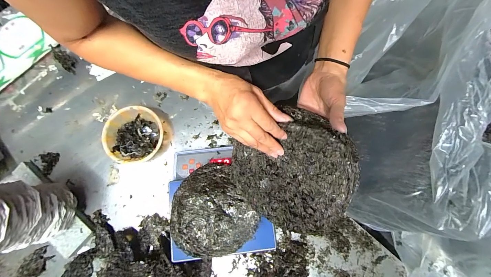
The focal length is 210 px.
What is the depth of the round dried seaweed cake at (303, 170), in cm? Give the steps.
Endpoints: (231, 170), (360, 170)
True size ≈ 20.9 cm
Apparent size = 360 - 231 = 129 px
Distance = focal length × true size / apparent size = 210 × 20.9 / 129 = 34.0 cm
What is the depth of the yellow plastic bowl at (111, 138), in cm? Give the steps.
Endpoints: (101, 135), (163, 135)
True size ≈ 20.2 cm
Apparent size = 163 - 101 = 62 px
Distance = focal length × true size / apparent size = 210 × 20.2 / 62 = 68.4 cm
